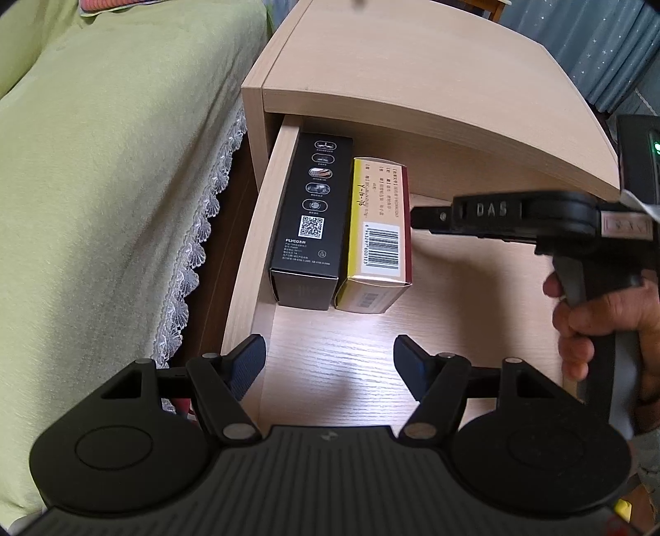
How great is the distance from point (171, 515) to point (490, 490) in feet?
0.184

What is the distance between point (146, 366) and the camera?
0.084 metres

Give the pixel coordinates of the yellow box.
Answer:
(378, 231)

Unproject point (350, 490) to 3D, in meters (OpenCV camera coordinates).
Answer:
(0.003, 0.039, 0.044)

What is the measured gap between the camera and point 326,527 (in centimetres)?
3.6

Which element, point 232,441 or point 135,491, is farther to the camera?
point 232,441

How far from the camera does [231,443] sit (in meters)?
0.057

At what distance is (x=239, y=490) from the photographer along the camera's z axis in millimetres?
43

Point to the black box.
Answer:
[309, 219]

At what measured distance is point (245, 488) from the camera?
0.143ft

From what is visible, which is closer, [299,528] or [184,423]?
[299,528]

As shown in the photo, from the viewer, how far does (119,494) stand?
1.36 inches

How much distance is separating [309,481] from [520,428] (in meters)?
0.048

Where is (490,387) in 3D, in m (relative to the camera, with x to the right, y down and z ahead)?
(0.053, 0.038, 0.087)

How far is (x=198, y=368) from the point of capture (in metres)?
0.090

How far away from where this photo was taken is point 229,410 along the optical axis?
0.069 metres

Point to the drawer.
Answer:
(252, 231)

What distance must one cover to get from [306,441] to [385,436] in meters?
0.017
